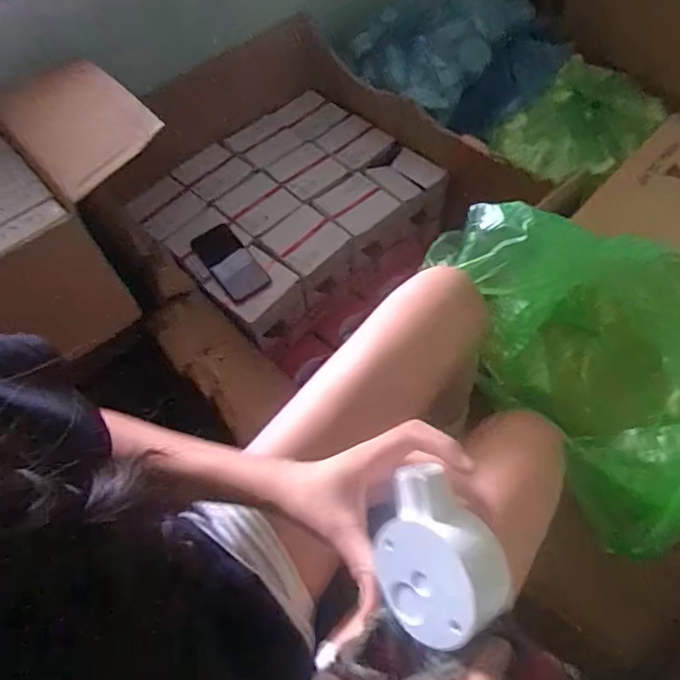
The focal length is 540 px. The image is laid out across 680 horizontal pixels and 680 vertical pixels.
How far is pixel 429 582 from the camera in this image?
0.28m

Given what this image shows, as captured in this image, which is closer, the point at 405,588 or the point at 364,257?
the point at 405,588

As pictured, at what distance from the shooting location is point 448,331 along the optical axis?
0.52 metres

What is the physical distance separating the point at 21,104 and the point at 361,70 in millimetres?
571

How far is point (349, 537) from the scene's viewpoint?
324mm

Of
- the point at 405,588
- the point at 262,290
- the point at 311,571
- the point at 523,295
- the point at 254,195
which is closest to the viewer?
the point at 405,588

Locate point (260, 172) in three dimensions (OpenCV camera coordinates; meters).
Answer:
(-0.157, -0.333, 1.076)

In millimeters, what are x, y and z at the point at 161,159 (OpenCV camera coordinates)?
(-390, -394, 1186)

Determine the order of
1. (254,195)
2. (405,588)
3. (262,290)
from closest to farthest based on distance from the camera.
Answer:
(405,588)
(262,290)
(254,195)

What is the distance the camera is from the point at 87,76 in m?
0.74

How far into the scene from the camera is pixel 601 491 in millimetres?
576

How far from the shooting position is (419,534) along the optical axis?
28.2 cm

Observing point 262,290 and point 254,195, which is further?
point 254,195

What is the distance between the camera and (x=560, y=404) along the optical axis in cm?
69.0

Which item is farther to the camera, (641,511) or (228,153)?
(228,153)

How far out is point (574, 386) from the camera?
69.0cm

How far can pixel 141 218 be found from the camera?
1.01 metres

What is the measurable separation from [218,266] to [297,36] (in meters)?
0.47

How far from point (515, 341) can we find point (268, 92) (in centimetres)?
78.7

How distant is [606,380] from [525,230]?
0.25 metres

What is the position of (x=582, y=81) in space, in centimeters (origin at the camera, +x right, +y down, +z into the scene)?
(44.6, -47.6, 100.0)

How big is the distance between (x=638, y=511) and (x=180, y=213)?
0.88 m

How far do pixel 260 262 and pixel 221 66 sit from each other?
433mm
